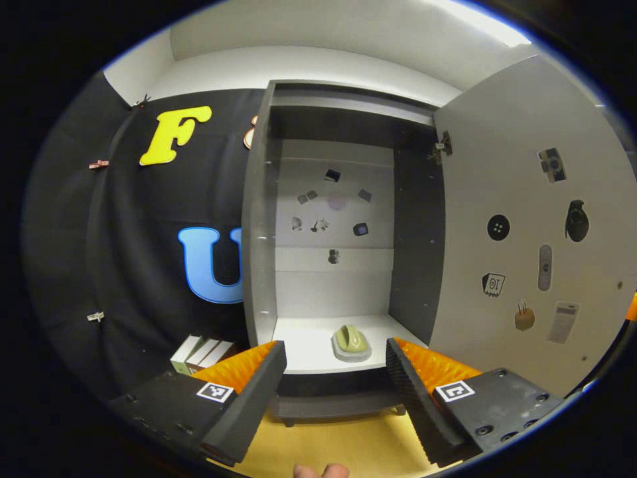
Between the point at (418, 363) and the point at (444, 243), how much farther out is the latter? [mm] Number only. 289
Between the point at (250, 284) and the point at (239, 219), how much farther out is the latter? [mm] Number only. 412
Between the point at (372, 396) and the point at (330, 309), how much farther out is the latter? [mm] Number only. 237
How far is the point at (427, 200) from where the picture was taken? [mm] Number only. 454
